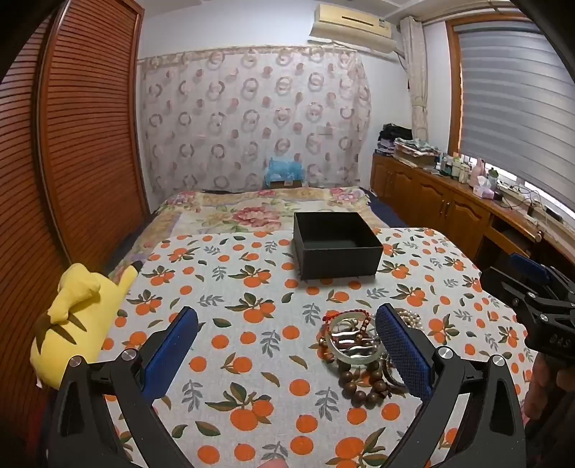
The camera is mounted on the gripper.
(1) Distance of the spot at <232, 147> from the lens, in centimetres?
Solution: roughly 194.6 centimetres
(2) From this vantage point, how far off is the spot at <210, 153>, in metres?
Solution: roughly 1.934 metres
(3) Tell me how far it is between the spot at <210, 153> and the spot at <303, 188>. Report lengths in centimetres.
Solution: roughly 107.3 centimetres
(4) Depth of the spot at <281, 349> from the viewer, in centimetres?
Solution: roughly 23.6 centimetres
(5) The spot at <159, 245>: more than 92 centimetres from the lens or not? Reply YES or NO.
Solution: NO
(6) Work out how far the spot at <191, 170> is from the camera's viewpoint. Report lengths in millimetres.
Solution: roughly 1975 millimetres
